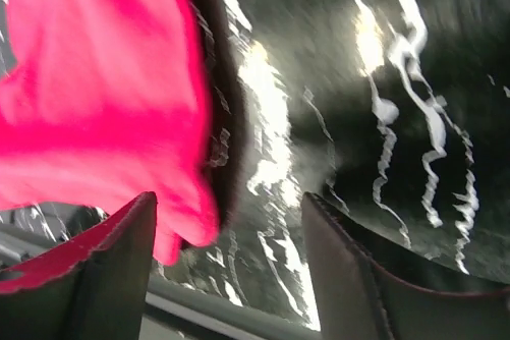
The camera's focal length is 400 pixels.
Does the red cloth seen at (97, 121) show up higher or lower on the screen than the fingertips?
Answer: higher
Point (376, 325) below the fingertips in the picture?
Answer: yes
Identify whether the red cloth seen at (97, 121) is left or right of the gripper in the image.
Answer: left
